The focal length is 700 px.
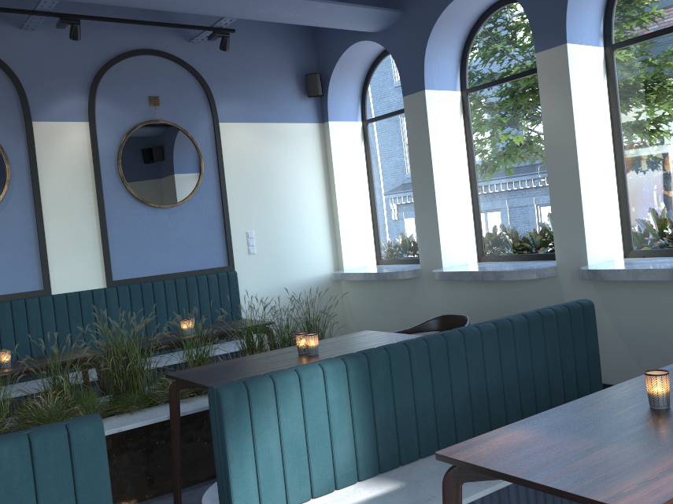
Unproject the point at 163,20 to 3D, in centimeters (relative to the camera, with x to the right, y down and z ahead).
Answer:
(-170, -228, 687)

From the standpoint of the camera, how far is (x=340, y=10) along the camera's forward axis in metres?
6.26

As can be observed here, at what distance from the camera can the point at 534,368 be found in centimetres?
342

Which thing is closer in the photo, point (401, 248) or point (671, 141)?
point (671, 141)

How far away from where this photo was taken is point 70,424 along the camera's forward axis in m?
2.20

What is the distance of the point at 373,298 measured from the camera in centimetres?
748

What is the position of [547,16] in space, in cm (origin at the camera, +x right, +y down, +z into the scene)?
(162, -181, 529)

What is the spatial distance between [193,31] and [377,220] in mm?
2872

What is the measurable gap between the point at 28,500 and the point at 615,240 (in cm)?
465

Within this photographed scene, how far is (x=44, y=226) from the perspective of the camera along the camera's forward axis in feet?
20.3

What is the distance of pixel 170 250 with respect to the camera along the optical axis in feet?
22.4

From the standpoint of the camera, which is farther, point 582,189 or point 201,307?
point 201,307

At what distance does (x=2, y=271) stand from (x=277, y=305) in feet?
8.84

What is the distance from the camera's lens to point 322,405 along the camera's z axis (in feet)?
8.88

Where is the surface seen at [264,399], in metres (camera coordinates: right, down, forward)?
(-0.26, 0.54, 2.57)

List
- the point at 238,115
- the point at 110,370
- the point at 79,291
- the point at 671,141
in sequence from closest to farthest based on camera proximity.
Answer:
1. the point at 110,370
2. the point at 671,141
3. the point at 79,291
4. the point at 238,115

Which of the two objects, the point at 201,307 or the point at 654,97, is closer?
the point at 654,97

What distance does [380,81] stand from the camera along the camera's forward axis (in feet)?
25.5

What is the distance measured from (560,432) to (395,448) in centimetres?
87

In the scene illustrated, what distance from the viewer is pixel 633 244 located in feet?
17.9

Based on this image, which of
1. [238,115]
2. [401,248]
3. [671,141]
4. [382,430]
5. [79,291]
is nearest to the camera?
[382,430]

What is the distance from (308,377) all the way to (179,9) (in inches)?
160

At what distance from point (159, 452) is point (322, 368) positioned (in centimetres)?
189
